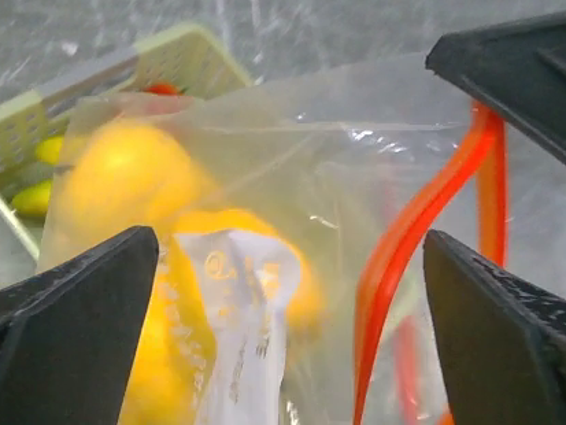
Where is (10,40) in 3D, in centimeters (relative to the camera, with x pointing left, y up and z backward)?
(23.8, 15.0, -46.7)

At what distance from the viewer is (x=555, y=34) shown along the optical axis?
0.164 metres

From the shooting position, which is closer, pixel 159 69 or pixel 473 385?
pixel 473 385

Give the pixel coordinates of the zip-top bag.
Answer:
[326, 200]

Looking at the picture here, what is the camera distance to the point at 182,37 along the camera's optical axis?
43.6 cm

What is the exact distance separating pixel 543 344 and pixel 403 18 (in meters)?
0.641

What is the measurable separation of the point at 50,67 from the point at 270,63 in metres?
0.211

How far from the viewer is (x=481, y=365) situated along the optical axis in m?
0.096

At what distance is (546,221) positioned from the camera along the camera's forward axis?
0.619 m

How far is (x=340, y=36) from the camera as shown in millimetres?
604

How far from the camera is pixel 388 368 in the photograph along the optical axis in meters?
0.487

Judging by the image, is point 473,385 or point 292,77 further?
point 292,77

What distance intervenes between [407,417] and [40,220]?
1.135ft

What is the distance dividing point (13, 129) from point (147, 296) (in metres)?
0.289

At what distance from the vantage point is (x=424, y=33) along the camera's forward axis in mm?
656

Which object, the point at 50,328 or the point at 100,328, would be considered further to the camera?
the point at 100,328

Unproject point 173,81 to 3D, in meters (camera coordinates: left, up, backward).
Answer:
(0.100, 0.120, -0.488)

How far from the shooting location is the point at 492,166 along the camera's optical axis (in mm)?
191
